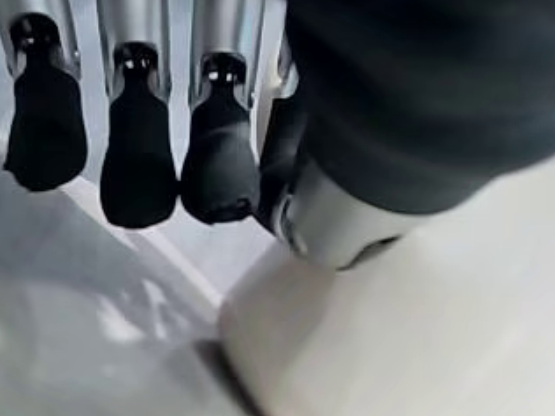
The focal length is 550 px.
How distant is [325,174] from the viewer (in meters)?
0.094

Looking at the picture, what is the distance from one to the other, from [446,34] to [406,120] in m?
0.014

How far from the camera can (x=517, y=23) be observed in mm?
58

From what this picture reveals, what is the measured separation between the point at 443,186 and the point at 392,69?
22 mm

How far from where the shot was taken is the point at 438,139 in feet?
0.244

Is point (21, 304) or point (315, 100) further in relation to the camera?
point (21, 304)

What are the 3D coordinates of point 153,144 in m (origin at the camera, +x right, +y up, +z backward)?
(-0.031, 0.016, -0.133)

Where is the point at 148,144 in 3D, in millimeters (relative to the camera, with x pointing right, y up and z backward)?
(-32, 16, -133)

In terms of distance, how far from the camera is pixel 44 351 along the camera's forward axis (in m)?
0.126

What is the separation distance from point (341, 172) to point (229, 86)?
0.185ft

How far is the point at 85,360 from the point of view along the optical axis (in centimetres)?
13.9

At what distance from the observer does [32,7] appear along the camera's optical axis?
11.9 centimetres

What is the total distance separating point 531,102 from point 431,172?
16mm

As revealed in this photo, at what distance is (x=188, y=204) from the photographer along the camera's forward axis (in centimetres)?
12.9

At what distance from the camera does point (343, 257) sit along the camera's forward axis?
0.113m

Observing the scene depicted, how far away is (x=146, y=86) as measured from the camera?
0.138 m

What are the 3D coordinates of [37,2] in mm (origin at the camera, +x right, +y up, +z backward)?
(-56, 48, -119)

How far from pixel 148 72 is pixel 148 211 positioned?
1.49 inches

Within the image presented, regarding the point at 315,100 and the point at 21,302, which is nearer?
the point at 315,100
